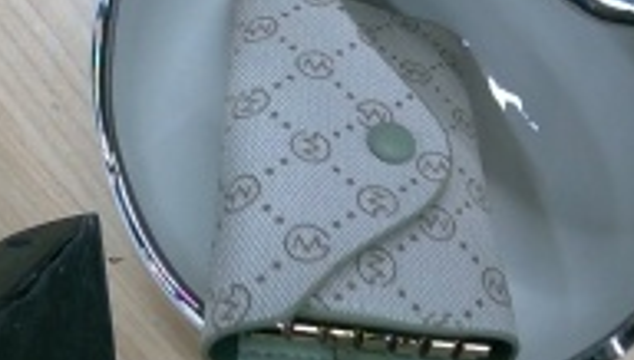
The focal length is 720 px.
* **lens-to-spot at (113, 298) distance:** 21.3 centimeters
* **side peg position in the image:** Not visible
